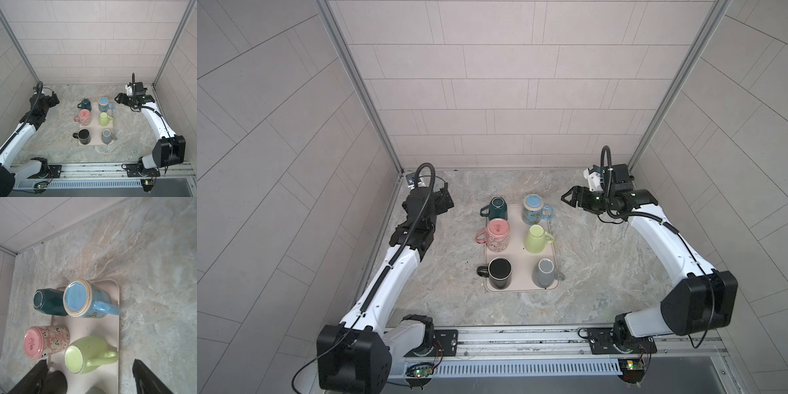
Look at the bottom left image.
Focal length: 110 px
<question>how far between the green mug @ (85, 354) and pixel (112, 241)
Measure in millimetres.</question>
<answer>Straight line: 320 mm.</answer>
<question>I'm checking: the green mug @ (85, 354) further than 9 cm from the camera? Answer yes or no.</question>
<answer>Yes</answer>
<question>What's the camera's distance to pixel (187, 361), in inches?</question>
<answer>Approximately 9.2 in.</answer>
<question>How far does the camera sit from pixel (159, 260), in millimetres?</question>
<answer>It's roughly 294 mm from the lens.</answer>
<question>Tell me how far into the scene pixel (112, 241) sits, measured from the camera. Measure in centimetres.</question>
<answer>Around 36.9 cm.</answer>
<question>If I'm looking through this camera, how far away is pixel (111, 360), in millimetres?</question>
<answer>Estimated at 247 mm.</answer>
